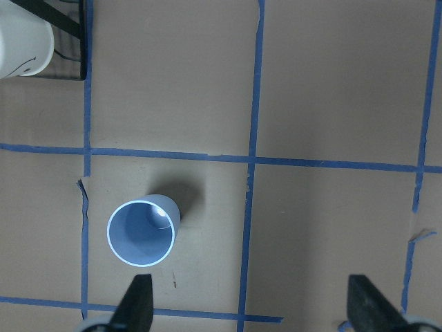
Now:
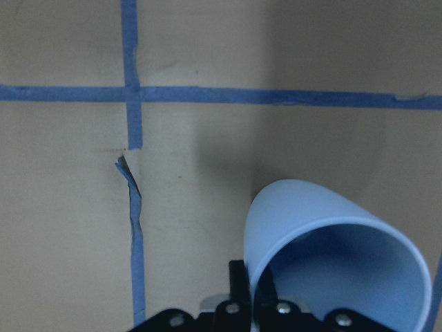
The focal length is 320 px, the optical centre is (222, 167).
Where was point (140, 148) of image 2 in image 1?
[89, 176]
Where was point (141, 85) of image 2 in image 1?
[91, 147]
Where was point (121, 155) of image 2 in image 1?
[80, 179]
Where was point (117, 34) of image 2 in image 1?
[81, 125]
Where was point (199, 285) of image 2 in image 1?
hidden
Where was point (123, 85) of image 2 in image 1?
[83, 147]
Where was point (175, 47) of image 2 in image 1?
[106, 131]
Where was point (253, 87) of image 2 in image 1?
[141, 149]
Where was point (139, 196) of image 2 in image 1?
[87, 200]
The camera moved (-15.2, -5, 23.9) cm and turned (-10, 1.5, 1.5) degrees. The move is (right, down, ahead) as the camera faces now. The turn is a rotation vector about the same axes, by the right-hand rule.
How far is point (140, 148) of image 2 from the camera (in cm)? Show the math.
In image 1: (89, 176)
Lens distortion: small
With the camera's turn undone = (89, 176) rotated by (10, -1.5, -1.5) degrees = (77, 123)
Parallax in x = 77 − 140 = -63 px
Pixels from centre = 77 − 222 = -145 px
Depth = (focal length × move right − pixels from centre × move ahead) ÷ parallax = (320 × (-15.2) − (-145) × 23.9) ÷ (-63) = (-4864 − (-3465.5)) ÷ (-63) = -1398.5 ÷ (-63) = 22.2 cm
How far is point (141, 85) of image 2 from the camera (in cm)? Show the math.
In image 1: (91, 147)
Lens distortion: small
With the camera's turn undone = (91, 147) rotated by (10, -1.5, -1.5) degrees = (76, 93)
Parallax in x = 76 − 141 = -65 px
Pixels from centre = 76 − 222 = -146 px
Depth = (focal length × move right − pixels from centre × move ahead) ÷ parallax = (320 × (-15.2) − (-146) × 23.9) ÷ (-65) = (-4864 − (-3489.4)) ÷ (-65) = -1374.6 ÷ (-65) = 21.1 cm
